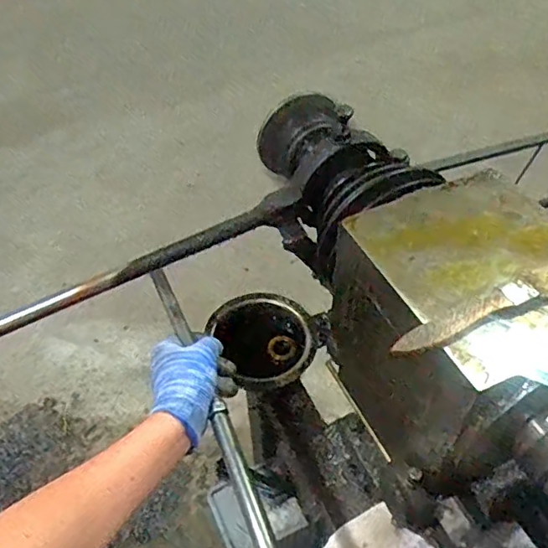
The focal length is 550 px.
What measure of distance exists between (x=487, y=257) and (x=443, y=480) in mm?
191

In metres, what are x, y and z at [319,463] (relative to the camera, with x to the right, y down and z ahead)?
(0.052, 0.215, 0.619)

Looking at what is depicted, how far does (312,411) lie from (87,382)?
3.647ft

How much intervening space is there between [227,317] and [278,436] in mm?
157

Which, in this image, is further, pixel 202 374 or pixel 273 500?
pixel 273 500

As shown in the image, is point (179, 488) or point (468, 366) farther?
point (179, 488)

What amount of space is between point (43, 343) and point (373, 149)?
4.126ft

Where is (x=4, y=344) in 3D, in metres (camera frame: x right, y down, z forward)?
(-0.709, 0.186, 1.437)

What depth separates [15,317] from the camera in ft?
1.67

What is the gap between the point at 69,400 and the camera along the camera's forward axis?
1514 mm

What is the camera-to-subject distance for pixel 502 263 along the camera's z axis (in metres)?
0.40

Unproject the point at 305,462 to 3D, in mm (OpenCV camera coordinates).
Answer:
(37, 224, 647)

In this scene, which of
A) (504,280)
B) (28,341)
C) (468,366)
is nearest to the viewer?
(468,366)

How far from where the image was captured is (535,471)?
0.37 meters

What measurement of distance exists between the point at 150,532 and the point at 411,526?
965 mm

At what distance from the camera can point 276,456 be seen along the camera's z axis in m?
0.66

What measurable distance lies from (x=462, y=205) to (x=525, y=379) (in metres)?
0.16

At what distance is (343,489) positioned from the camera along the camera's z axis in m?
0.61

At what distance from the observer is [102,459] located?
42.3 cm

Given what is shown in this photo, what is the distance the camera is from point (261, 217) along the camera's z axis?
0.58 metres

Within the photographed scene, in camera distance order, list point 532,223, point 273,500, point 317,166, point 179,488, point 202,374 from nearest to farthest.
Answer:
1. point 532,223
2. point 202,374
3. point 317,166
4. point 273,500
5. point 179,488

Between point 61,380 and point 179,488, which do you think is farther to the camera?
point 61,380

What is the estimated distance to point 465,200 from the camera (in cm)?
45.2
